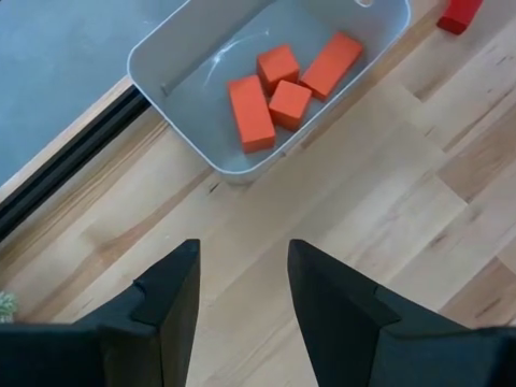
### Suppose a grasp at the current spot misses the long red block at <456, 19>. Seen from the camera, which side of the empty grasp is the long red block at <456, 19> on, left or right?
right

### Suppose this picture is shown in an ordinary, unmirrored preview. Does the orange block at <337, 58> appear on the left or right side of the long red block at <456, 19>?
left

### Does a leftward nudge carry the orange block at <337, 58> toward the centre or away from the centre of the image?
toward the centre

